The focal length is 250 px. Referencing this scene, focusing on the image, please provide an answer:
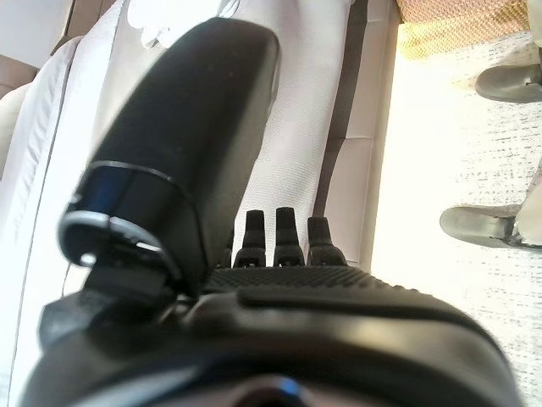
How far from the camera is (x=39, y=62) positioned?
6.595 ft

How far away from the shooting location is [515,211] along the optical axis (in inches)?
21.28

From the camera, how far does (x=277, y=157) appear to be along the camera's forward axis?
0.422 metres

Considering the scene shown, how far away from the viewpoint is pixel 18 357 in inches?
17.10

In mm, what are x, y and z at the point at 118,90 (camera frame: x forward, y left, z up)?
(608, 309, 256)

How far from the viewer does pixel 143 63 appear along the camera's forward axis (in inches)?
22.03

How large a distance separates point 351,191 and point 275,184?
0.510 ft

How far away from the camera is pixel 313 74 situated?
0.438 meters

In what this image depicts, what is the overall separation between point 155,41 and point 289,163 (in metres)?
0.391

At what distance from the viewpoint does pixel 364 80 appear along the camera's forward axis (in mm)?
480

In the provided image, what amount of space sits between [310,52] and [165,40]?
0.944ft

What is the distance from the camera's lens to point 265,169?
0.418m

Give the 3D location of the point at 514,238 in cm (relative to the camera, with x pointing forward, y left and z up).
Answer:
(48.2, -49.8, -7.4)

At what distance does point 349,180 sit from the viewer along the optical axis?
0.477 metres

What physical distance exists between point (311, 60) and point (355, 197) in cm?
25.0

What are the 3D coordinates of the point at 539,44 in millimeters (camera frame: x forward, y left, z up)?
(510, -590, 316)
